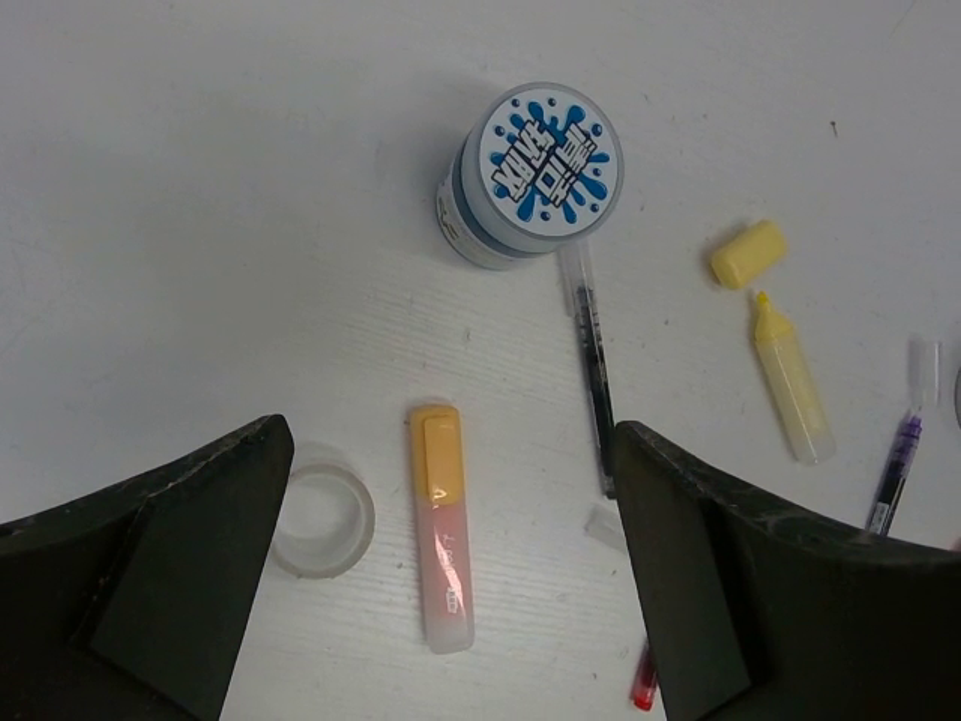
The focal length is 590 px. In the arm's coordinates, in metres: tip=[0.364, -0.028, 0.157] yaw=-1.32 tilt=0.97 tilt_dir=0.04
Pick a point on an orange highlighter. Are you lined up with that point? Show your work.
Orange highlighter: pixel (436, 424)
Spot straight below the gripper: (377, 415)
Offset right in the picture ≈ 0.025 m
Offset up in the picture ≈ -0.004 m
Picture right, in the arm's axes = (cos(yaw), sin(yaw)) = (cos(-1.32), sin(-1.32)) = (0.248, -0.969)
Picture up, in the arm's axes = (-sin(yaw), cos(yaw)) = (0.969, 0.248)
Move = offset right × picture right + offset up × picture up = 0.025 × (0.248, -0.969) + (-0.004) × (0.969, 0.248) = (0.002, -0.025) m
Target = tip + move = (0.364, -0.028) + (0.002, -0.025) = (0.366, -0.053) m
Distance to move = √(0.002² + (-0.025)²) = 0.025 m
Lined up (within 0.02 m)? 0.025 ≥ 0.02, so no
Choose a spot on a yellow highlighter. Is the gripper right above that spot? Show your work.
Yellow highlighter: pixel (775, 338)
Spot straight below the gripper: (377, 415)
Offset right in the picture ≈ 0.217 m
Offset up in the picture ≈ 0.040 m
Picture right, in the arm's axes = (cos(yaw), sin(yaw)) = (cos(-1.32), sin(-1.32)) = (0.248, -0.969)
Picture up, in the arm's axes = (-sin(yaw), cos(yaw)) = (0.969, 0.248)
Move = offset right × picture right + offset up × picture up = 0.217 × (0.248, -0.969) + 0.040 × (0.969, 0.248) = (0.093, -0.200) m
Target = tip + move = (0.364, -0.028) + (0.093, -0.200) = (0.457, -0.228) m
Distance to move = √(0.093² + (-0.200)²) = 0.221 m
Lined up (within 0.02 m)? 0.221 ≥ 0.02, so no
